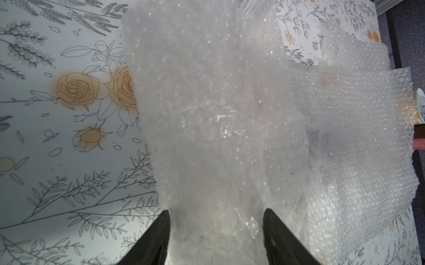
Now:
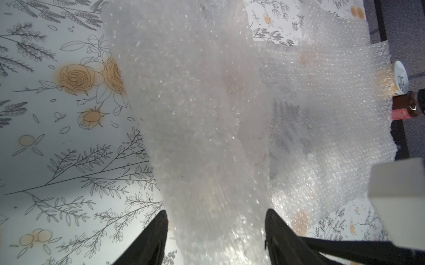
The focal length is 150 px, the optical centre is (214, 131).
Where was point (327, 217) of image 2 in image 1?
[346, 258]
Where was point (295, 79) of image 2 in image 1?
[315, 101]
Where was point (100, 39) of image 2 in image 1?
[109, 46]
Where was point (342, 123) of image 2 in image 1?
[363, 152]
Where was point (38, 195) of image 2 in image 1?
[11, 237]
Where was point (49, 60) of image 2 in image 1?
[45, 66]
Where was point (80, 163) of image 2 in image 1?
[70, 194]
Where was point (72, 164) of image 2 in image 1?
[59, 196]
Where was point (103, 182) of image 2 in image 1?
[96, 219]
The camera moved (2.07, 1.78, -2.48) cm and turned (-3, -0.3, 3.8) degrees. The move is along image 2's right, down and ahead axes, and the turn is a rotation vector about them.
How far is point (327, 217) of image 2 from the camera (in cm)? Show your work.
Same point in image 1: (346, 258)
Lens distortion: small, but non-square pixels can throw off triangulation
Depth by eye: about 27.9 cm
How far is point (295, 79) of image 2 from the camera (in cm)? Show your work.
Same point in image 1: (315, 101)
Lens distortion: small
With the camera's turn undone = (315, 101) rotated by (3, 0.3, -3.8) degrees = (315, 86)
Parallax in x = 315 - 295 = 20 px
Pixels from centre = 315 - 214 = 101 px
Depth = (focal length * move right - pixels from centre * move ahead) / parallax = (150 * 2.07 - 101 * (-2.48)) / 20 = (310.5 - (-250.48)) / 20 = 560.98 / 20 = 28.0 cm
